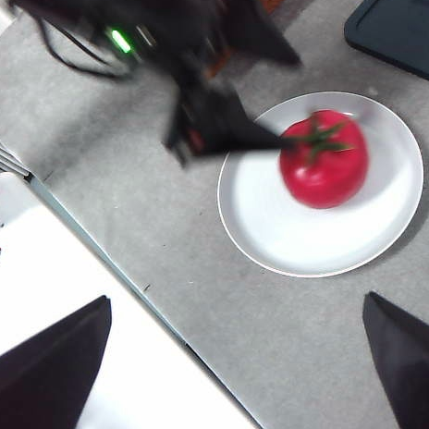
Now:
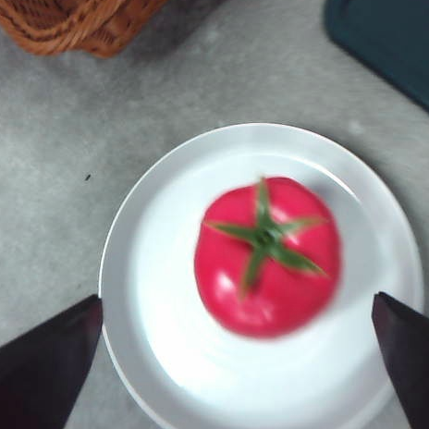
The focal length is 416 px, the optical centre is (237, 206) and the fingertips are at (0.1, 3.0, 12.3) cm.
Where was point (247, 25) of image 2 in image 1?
[296, 47]
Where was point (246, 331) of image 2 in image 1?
[315, 200]
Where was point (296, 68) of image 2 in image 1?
[330, 65]
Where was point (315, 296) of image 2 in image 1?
[353, 168]
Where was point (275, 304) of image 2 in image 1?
[329, 174]
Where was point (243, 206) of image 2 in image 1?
[304, 126]
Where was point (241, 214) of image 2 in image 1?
[303, 129]
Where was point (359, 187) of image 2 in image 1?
[377, 119]
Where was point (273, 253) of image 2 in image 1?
[324, 146]
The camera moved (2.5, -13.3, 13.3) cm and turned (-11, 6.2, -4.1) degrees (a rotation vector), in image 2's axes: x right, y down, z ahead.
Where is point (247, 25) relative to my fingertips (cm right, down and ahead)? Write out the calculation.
Same point in image 1: (296, 47)
Lens distortion: small
Without the rotation = (296, 47) rotated by (11, -6.2, 4.1) degrees = (269, -47)
Parallax in y = -47 − 25 = -72 px
Pixels from centre = -47 − 206 = -253 px
Depth = (focal length × move down − pixels from centre × move ahead) / parallax = (416 × (-13.3) − (-253) × 13.3) / (-72) = (-5532.8 − (-3364.9)) / (-72) = -2167.9 / (-72) = 30.1 cm
Right of the camera = (x − centre x) × depth / focal length = (247 − 237) × 30.1 / 416 = 0.7 cm
Down from the camera = (y − centre y) × depth / focal length = (25 − 206) × 30.1 / 416 = -13.1 cm
Offset = (right, down, depth) − fingertips = (0.7, -13.1, 30.1) − (0.1, 3.0, 12.3) = (0.6, -16.1, 17.8) cm
Between the fingers? no
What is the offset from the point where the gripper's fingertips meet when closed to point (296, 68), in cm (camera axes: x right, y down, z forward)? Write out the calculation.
Same point in image 1: (330, 65)
Lens distortion: small
Without the rotation = (330, 65) rotated by (11, -6.2, 4.1) degrees = (303, -21)
Parallax in y = -21 − 68 = -89 px
Pixels from centre = -21 − 206 = -227 px
Depth = (focal length × move down − pixels from centre × move ahead) / parallax = (416 × (-13.3) − (-227) × 13.3) / (-89) = (-5532.8 − (-3019.1)) / (-89) = -2513.7 / (-89) = 28.2 cm
Right of the camera = (x − centre x) × depth / focal length = (296 − 237) × 28.2 / 416 = 4.0 cm
Down from the camera = (y − centre y) × depth / focal length = (68 − 206) × 28.2 / 416 = -9.4 cm
Offset = (right, down, depth) − fingertips = (4.0, -9.4, 28.2) − (0.1, 3.0, 12.3) = (3.9, -12.4, 15.9) cm
Between the fingers? no
